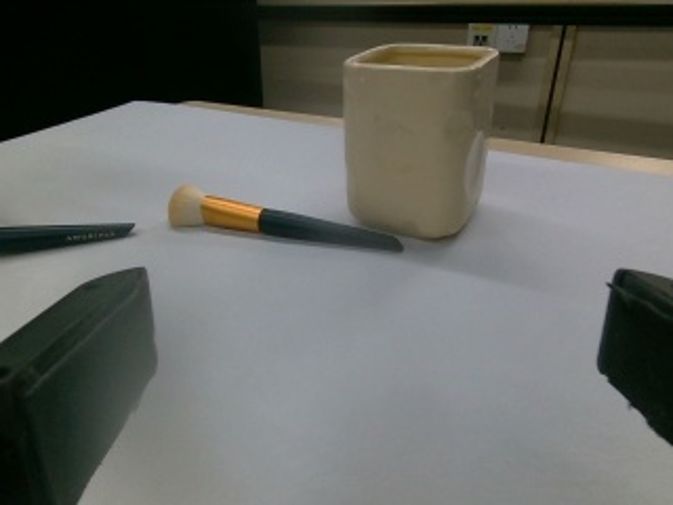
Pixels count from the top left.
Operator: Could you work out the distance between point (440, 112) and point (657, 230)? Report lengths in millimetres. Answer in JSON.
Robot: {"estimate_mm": 176}
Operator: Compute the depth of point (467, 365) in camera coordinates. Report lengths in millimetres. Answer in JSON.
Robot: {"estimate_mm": 209}
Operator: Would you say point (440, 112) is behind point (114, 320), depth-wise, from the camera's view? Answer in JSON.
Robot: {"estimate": true}
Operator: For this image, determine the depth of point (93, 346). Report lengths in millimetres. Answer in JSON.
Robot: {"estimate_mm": 69}
